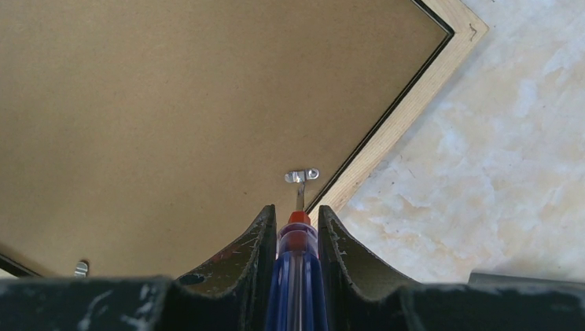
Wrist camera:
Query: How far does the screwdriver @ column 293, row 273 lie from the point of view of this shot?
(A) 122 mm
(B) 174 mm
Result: (A) 122 mm
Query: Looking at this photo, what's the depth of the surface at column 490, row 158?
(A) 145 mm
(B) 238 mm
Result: (B) 238 mm
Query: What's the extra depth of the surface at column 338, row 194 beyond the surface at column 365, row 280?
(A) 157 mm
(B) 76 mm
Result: (A) 157 mm
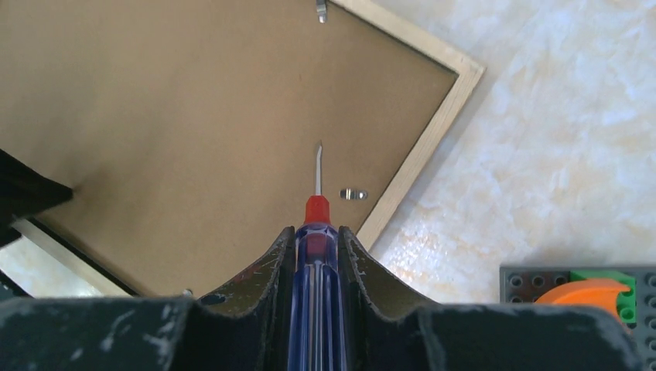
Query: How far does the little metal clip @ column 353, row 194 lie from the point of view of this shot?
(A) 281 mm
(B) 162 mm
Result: (A) 281 mm
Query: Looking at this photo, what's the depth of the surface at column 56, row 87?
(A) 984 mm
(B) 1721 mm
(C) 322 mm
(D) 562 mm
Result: (C) 322 mm
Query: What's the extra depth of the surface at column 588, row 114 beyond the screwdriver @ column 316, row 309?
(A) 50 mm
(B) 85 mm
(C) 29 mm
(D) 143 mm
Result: (D) 143 mm
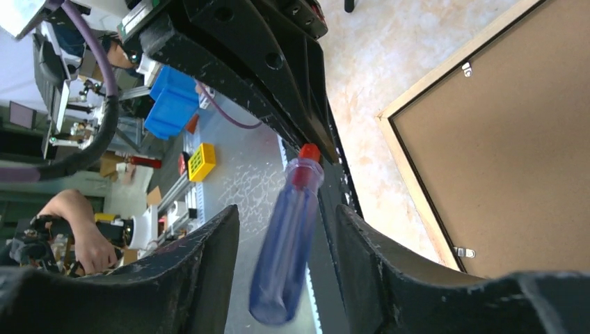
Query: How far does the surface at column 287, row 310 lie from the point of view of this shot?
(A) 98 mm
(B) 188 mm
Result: (A) 98 mm
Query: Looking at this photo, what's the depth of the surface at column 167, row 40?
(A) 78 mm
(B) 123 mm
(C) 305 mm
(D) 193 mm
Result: (B) 123 mm
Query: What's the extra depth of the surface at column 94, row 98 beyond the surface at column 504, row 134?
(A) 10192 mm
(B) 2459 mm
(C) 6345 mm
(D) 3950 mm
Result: (B) 2459 mm
